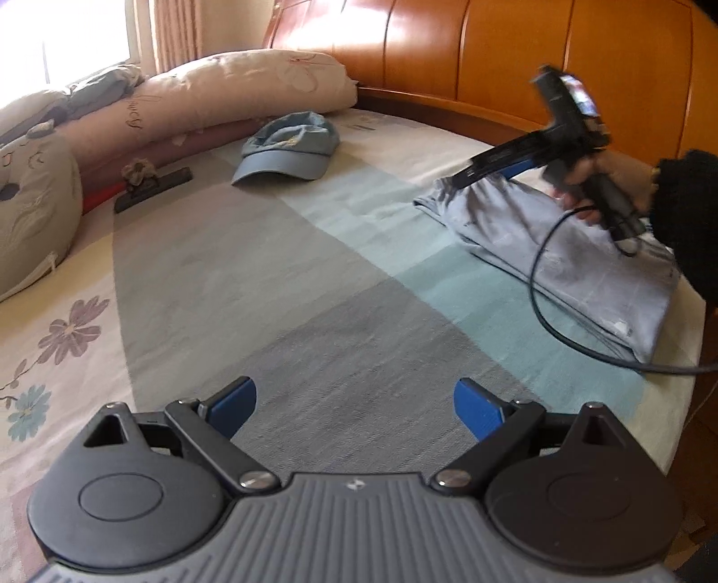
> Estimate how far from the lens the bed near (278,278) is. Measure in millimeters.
304 mm.
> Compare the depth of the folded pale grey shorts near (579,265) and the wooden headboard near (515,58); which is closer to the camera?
The folded pale grey shorts.
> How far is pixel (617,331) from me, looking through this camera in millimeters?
220 mm.
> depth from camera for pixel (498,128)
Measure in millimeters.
600 mm.
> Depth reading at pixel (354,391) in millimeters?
212 mm.
